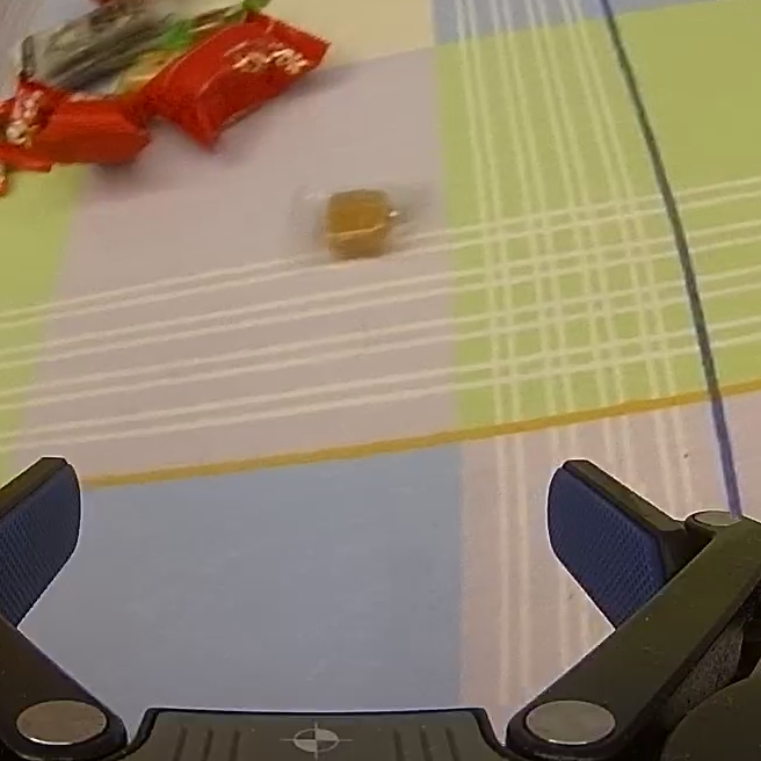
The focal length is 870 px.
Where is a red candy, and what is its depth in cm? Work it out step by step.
Pixel: (261, 56)
Edge pixels: (171, 120), (292, 26)
Apparent span = √((292 - 171)² + (120 - 26)²) = 153 px
True span ≈ 6.2 cm
Depth = focal length × true span / apparent span = 870 × 6.2 / 153 = 35.3 cm
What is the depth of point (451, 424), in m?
0.242
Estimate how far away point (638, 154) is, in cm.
28.2
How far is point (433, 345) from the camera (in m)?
0.260
